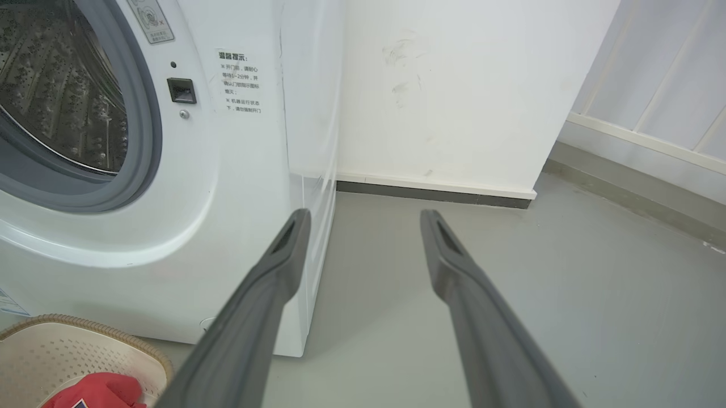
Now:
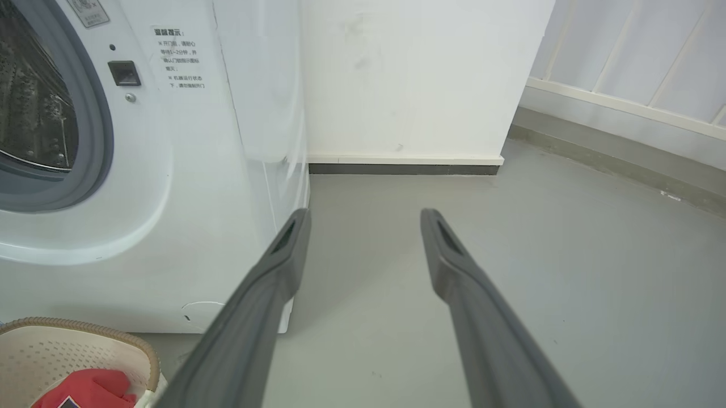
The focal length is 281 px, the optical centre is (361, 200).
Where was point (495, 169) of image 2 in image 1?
[526, 203]
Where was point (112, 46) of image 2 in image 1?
[173, 64]
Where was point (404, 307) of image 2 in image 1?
[424, 343]
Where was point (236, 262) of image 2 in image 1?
hidden
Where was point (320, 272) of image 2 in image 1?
[340, 295]
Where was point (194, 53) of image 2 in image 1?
[255, 79]
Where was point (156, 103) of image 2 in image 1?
[209, 121]
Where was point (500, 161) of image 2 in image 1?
[532, 195]
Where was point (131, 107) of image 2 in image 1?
[183, 123]
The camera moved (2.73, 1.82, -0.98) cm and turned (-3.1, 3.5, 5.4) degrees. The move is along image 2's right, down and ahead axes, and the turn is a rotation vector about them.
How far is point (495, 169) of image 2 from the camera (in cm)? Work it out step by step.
In image 1: (526, 203)
Lens distortion: small
Without the rotation = (526, 203) rotated by (3.1, -3.5, -5.4) degrees = (503, 174)
Disparity in x = 503 - 495 = 8 px, too small to triangulate
Depth by eye: about 104.1 cm
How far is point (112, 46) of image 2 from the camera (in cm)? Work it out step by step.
In image 1: (173, 64)
Lens distortion: too large to triangulate
Depth by eye: about 24.0 cm
